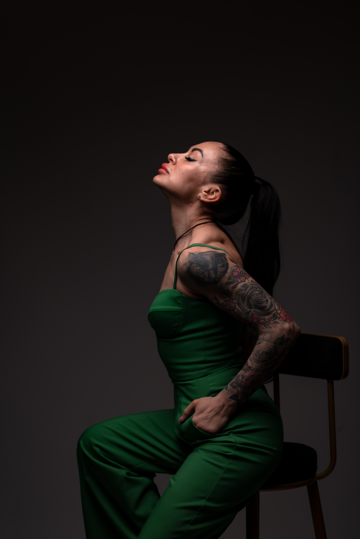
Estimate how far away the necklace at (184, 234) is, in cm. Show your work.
Endpoints: (171, 252), (212, 221)
Real span ≈ 13.5 cm
Span in pixels = √((212 - 171)² + (252 - 221)²) = 51 px
Focal length ≈ 1270 px
Depth = focal length × real span / span in pixels = 1270 × 13.5 / 51 = 336.2 cm
